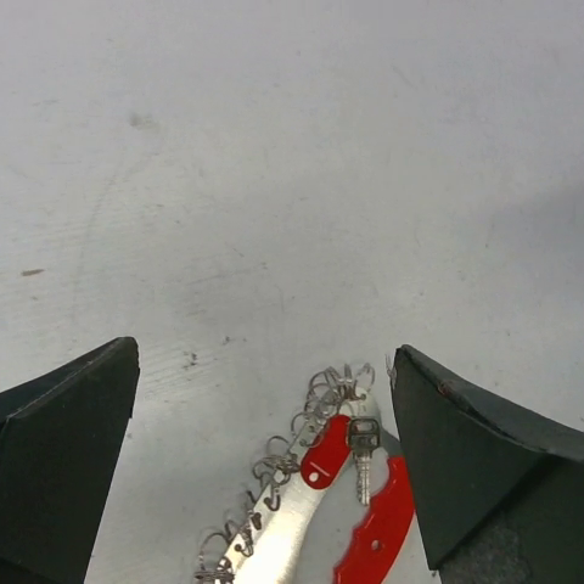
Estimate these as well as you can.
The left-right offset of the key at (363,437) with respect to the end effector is 5.7 centimetres to the right.
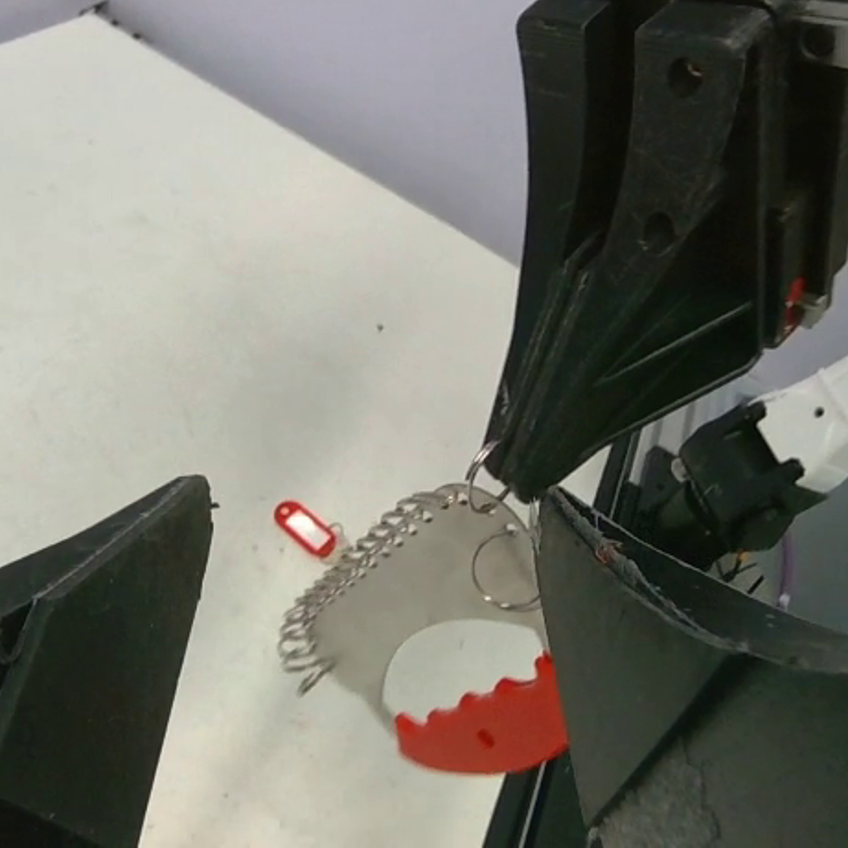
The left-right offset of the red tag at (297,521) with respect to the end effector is 6.3 centimetres to the left.
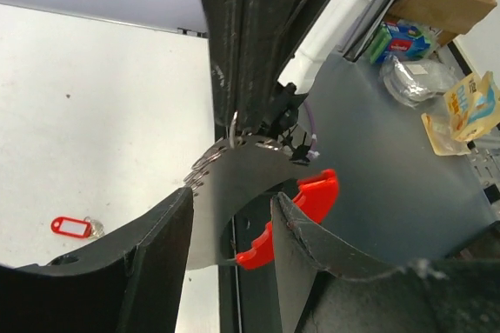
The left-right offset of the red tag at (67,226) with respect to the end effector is 21.6 centimetres to the left.
